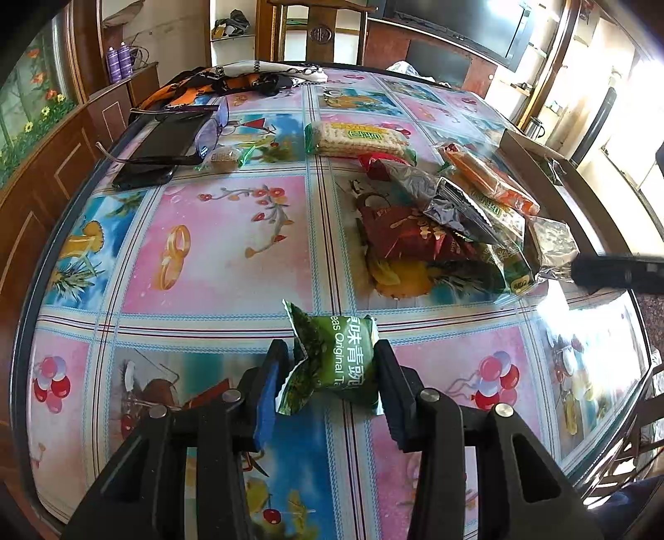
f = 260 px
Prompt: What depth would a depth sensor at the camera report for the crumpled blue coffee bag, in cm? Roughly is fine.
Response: No crumpled blue coffee bag in this image

Prompt: Estimate depth: the silver bag at [444, 204]. Use cm. Roughly is fine.
Response: 14

Prompt: From the viewpoint of this shot, is the small green pea packet under 7.5 cm away? Answer yes or no.
Response: No

Prompt: Camera distance of the green cracker pack at [357, 139], in cm? Roughly is fine.
Response: 21

Prompt: Distance from pixel [540, 359] to the dark red bag at [415, 237], in cm? Roughly is fine.
Response: 14

Prompt: Estimate depth: pixel [396, 64]. Use cm. Roughly is fine.
Response: 112

